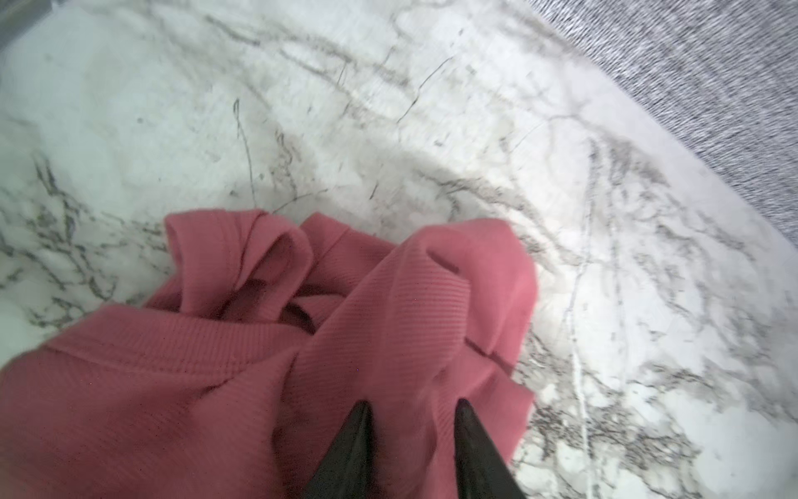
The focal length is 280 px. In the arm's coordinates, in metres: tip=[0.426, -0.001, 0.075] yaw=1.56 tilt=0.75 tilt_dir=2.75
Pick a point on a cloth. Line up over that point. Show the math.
Cloth: pixel (195, 396)
Where the gripper would land: (368, 380)
Offset right in the image ≈ -0.069 m
Offset up in the image ≈ 0.006 m, ignoring height (the point only appears below the landing spot because of the viewpoint)
Image right, in the arm's axes = (cos(yaw), sin(yaw)) = (cos(1.56), sin(1.56)) = (0.011, 1.000)
Image up, in the arm's axes = (-sin(yaw), cos(yaw)) = (-1.000, 0.011)
Move = offset right × image right + offset up × image up = -0.069 × (0.011, 1.000) + 0.006 × (-1.000, 0.011) = (-0.007, -0.069) m
Goal = tip + move = (0.426, -0.001) + (-0.007, -0.069) = (0.419, -0.070) m
Distance to move = √((-0.007)² + (-0.069)²) = 0.069 m
Already lined up (within 0.02 m)? 0.069 ≥ 0.02, so no
